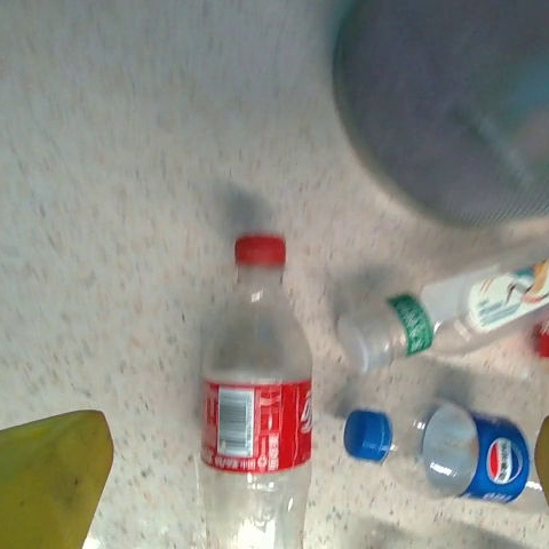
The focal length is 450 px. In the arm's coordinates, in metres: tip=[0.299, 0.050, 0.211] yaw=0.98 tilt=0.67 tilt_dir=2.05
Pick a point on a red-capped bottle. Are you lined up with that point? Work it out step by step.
Red-capped bottle: pixel (259, 365)
Spot straight below the gripper: (220, 367)
Offset right in the picture ≈ 0.019 m
Offset up in the picture ≈ 0.002 m
Picture right, in the arm's axes = (cos(yaw), sin(yaw)) = (cos(0.98), sin(0.98)) = (0.557, 0.830)
Picture up, in the arm's axes = (-sin(yaw), cos(yaw)) = (-0.830, 0.557)
Move = offset right * picture right + offset up * picture up = 0.019 * (0.557, 0.830) + 0.002 * (-0.830, 0.557) = (0.009, 0.017) m
New position = tip + move = (0.299, 0.050) + (0.009, 0.017) = (0.308, 0.067) m
Distance to move = sqrt(0.009^2 + 0.017^2) = 0.019 m
Lined up (within 0.02 m)? 0.019 < 0.02, so yes
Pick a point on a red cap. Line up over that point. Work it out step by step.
Red cap: pixel (263, 251)
Spot straight below the gripper: (220, 367)
Offset right in the picture ≈ 0.023 m
Offset up in the picture ≈ 0.063 m
Picture right, in the arm's axes = (cos(yaw), sin(yaw)) = (cos(0.98), sin(0.98)) = (0.557, 0.830)
Picture up, in the arm's axes = (-sin(yaw), cos(yaw)) = (-0.830, 0.557)
Move = offset right * picture right + offset up * picture up = 0.023 * (0.557, 0.830) + 0.063 * (-0.830, 0.557) = (-0.039, 0.054) m
New position = tip + move = (0.299, 0.050) + (-0.039, 0.054) = (0.260, 0.104) m
Distance to move = sqrt((-0.039)^2 + 0.054^2) = 0.067 m
Lined up already (within 0.02 m)? 0.067 >= 0.02, so no
